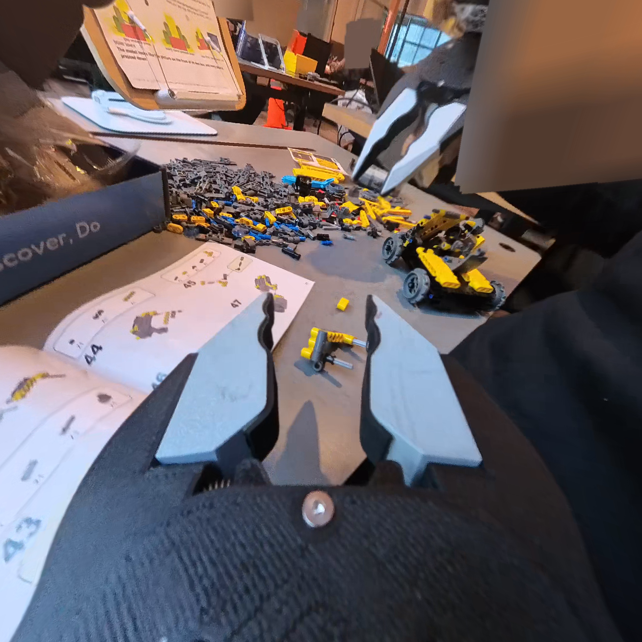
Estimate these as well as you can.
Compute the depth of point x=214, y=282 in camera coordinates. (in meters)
0.252
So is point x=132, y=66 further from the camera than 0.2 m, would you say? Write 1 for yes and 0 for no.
1
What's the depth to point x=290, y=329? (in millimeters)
238
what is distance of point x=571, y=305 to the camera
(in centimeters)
19.6
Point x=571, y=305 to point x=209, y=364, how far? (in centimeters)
24.6
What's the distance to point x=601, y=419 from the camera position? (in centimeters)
13.9
